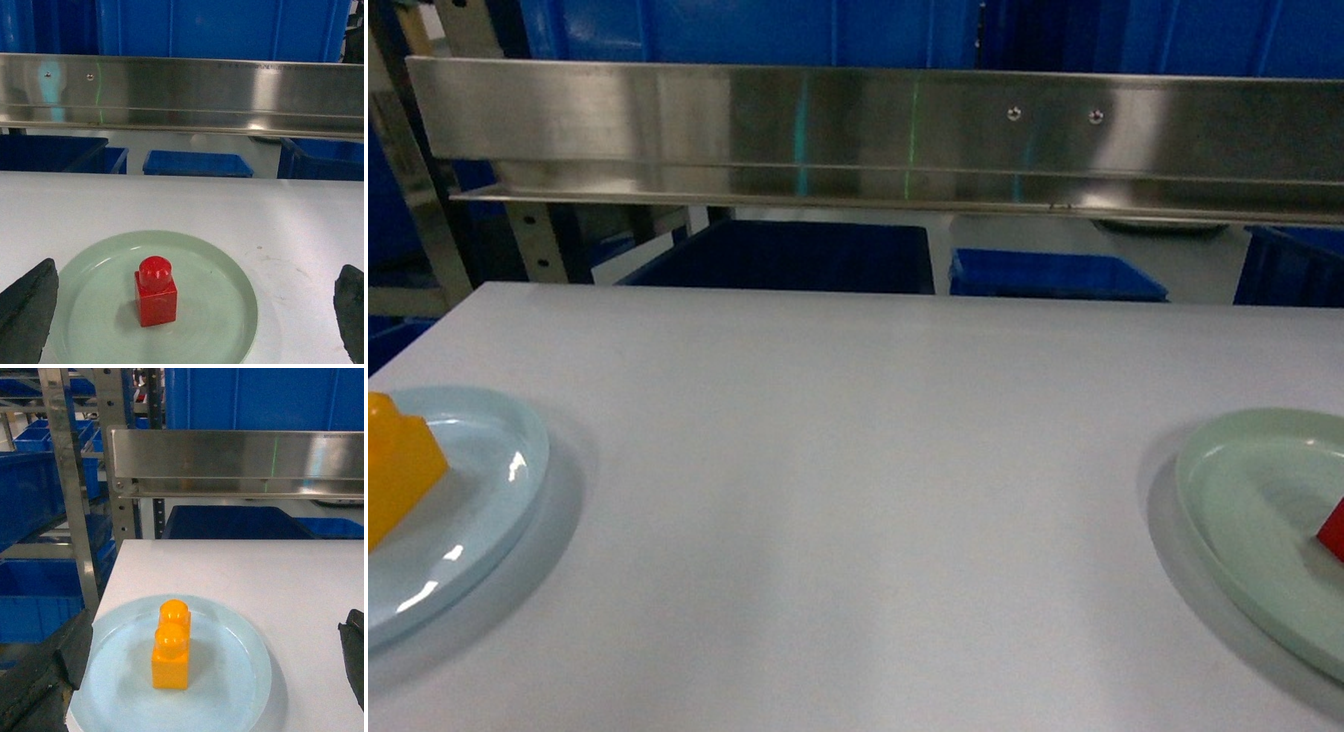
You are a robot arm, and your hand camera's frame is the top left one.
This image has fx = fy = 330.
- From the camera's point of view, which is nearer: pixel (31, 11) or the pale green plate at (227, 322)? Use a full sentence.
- Of pixel (31, 11) and the pale green plate at (227, 322), the camera is closer to the pale green plate at (227, 322).
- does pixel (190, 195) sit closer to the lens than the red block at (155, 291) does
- nope
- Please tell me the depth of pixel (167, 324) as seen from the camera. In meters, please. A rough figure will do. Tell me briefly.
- The depth of pixel (167, 324) is 0.29 meters.
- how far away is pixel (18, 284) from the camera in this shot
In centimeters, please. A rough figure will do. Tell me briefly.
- In camera coordinates, pixel (18, 284) has a depth of 8 centimeters.
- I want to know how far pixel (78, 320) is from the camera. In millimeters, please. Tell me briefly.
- Pixel (78, 320) is at a depth of 287 millimeters.
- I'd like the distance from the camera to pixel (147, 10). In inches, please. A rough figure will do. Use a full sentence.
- Seen from the camera, pixel (147, 10) lies at a depth of 17 inches.
